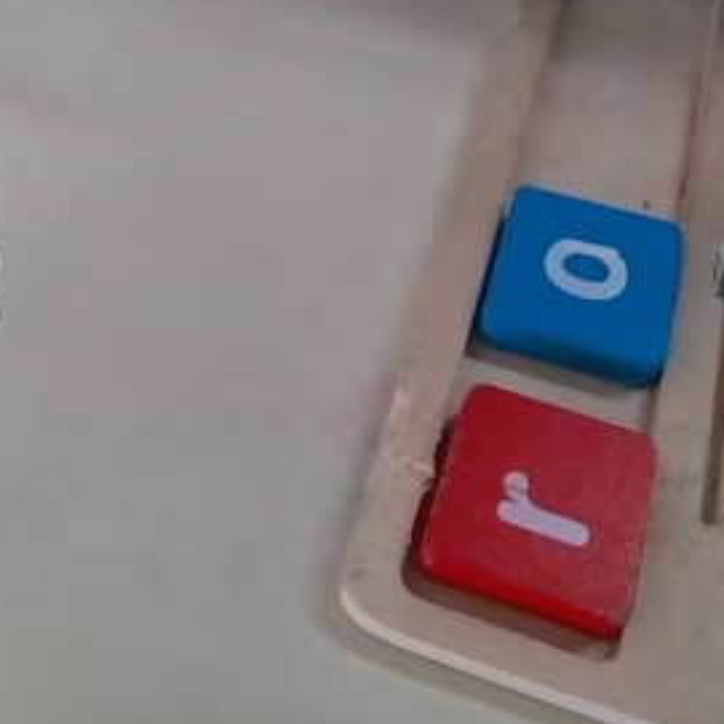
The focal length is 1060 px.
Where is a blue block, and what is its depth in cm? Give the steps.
Position in the image: (586, 273)
Edges: (494, 263), (675, 309)
Size in pixels = sqrt((675 - 494)^2 + (309 - 263)^2) = 187 px
Physical size ≈ 3.2 cm
Depth = focal length * physical size / size in pixels = 1060 * 3.2 / 187 = 18.1 cm
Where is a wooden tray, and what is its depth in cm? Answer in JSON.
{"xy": [639, 92], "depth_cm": 21.5}
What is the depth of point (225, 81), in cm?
21.6
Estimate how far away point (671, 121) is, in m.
0.21
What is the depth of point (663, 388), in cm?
17.6
